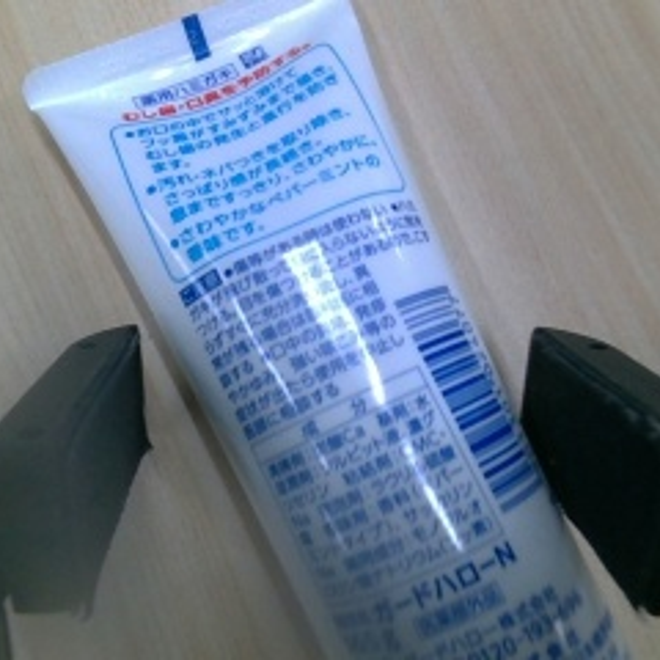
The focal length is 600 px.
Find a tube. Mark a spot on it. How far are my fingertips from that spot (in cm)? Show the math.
Where the fingertips would meet: pixel (326, 364), depth ≈ 11.2 cm
Tube: pixel (218, 116), depth ≈ 10.0 cm
Ahead = object depth − fingertip depth = 10.0 − 11.2 = -1.2 cm
Right of the fingertips ≈ -1.9 cm
Down from the fingertips ≈ -4.2 cm
Straight-line distance = √(ahead² + right² + down²) = √((-1.2)² + (-1.9)² + (-4.2)²) = 4.8 cm
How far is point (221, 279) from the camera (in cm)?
8.8
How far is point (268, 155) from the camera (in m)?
0.095
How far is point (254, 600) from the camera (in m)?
0.110
